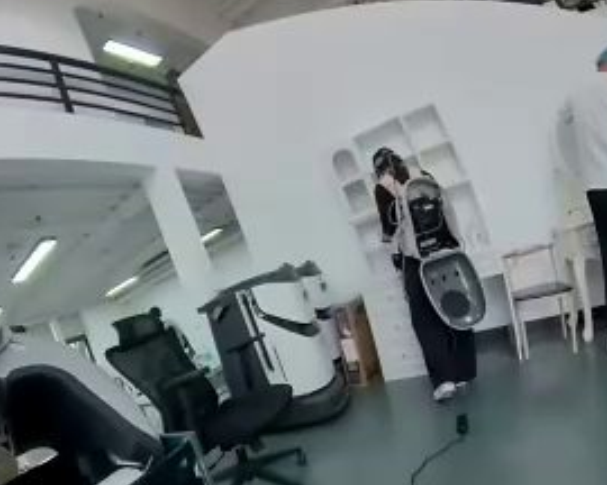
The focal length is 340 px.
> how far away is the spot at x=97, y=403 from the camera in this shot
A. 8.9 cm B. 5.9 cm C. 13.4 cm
C. 13.4 cm
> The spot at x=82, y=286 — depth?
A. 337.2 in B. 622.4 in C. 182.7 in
C. 182.7 in
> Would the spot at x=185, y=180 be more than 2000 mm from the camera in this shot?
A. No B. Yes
B. Yes
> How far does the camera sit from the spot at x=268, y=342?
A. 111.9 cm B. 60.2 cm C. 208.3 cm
C. 208.3 cm
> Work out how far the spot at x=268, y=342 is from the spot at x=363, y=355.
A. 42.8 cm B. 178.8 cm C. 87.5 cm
C. 87.5 cm
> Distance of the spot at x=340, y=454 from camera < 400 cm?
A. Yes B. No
A. Yes
